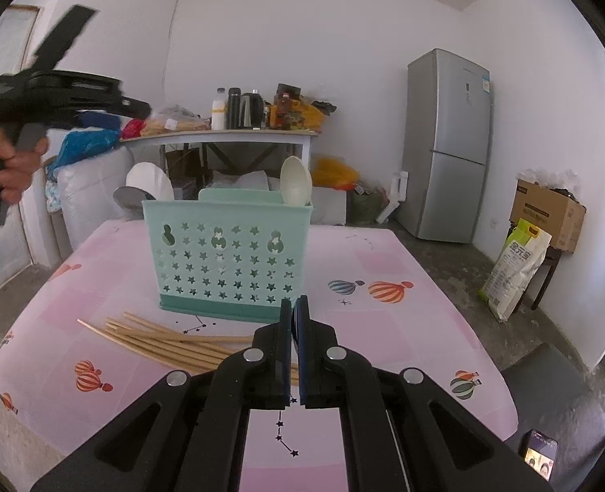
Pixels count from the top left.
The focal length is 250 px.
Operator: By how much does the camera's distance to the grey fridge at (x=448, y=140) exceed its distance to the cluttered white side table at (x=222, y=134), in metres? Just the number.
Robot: 0.54
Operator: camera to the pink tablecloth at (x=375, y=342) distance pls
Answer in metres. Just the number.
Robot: 0.26
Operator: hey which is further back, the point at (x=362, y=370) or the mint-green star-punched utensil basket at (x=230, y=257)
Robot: mint-green star-punched utensil basket at (x=230, y=257)
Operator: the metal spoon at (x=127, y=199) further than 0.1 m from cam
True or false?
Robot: True
